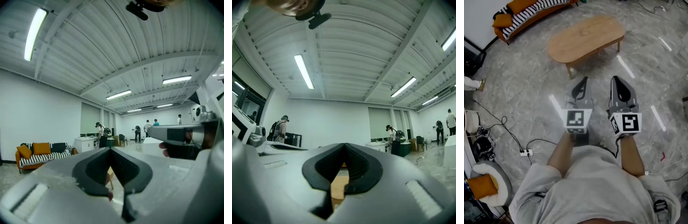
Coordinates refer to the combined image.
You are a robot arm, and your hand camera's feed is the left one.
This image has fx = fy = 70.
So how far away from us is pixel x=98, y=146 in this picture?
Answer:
Somewhere near 278 centimeters.
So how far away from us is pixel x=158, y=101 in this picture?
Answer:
Somewhere near 410 centimeters.
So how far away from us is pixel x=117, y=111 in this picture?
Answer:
Somewhere near 542 centimeters.
